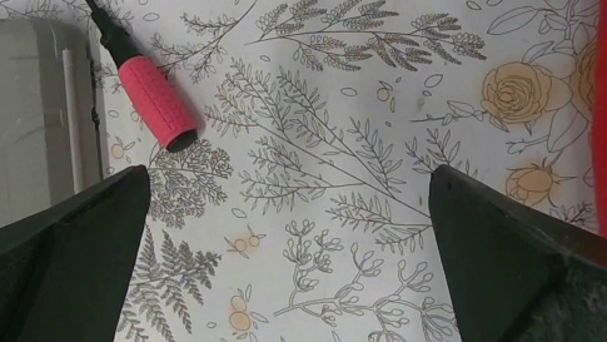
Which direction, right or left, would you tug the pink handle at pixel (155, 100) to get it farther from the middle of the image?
Left
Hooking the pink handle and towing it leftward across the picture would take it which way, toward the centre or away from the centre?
Away from the centre
